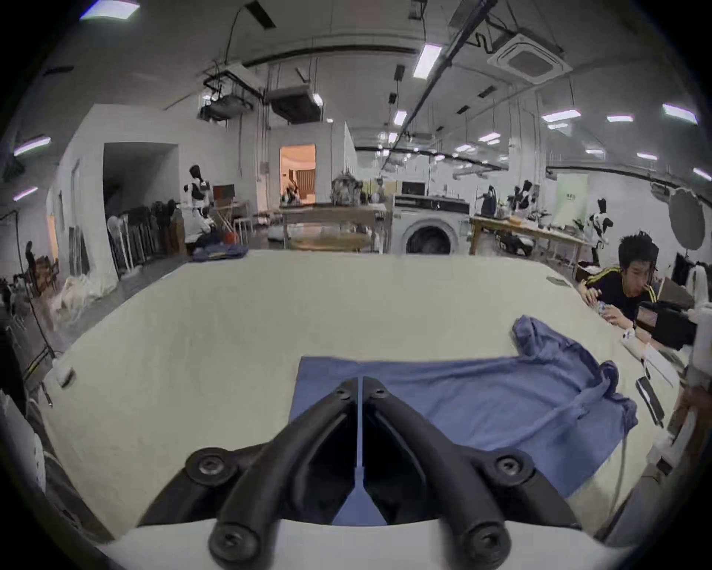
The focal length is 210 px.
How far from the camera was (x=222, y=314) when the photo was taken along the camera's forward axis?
0.463 metres

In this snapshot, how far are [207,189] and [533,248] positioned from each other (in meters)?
6.533

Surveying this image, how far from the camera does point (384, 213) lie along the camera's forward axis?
62.00 inches

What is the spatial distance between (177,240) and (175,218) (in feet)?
1.551

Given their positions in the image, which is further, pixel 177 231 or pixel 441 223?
pixel 177 231

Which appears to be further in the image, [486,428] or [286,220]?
[286,220]

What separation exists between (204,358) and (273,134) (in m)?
7.053

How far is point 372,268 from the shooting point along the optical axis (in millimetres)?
812

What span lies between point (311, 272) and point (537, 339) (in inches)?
28.98

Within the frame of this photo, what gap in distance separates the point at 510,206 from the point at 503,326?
5.552m

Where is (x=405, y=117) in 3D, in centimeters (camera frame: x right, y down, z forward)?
(164.1, -564.1, 553.2)

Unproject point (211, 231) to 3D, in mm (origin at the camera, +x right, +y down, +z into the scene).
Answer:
(-2481, -920, 2993)

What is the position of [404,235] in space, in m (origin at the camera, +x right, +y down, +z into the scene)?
(0.350, -0.359, 1.474)

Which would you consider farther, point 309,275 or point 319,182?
point 319,182

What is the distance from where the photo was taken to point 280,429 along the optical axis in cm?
23.4

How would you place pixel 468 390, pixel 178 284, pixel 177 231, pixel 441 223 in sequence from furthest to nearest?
pixel 177 231 > pixel 441 223 > pixel 178 284 > pixel 468 390

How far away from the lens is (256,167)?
490.7 cm

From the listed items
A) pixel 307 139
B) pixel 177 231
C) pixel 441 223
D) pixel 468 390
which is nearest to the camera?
pixel 468 390

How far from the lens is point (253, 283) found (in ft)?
2.105

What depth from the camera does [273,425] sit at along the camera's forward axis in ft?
0.782

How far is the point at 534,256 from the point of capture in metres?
3.391

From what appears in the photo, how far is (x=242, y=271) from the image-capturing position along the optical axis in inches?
28.93

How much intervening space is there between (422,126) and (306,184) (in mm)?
5012
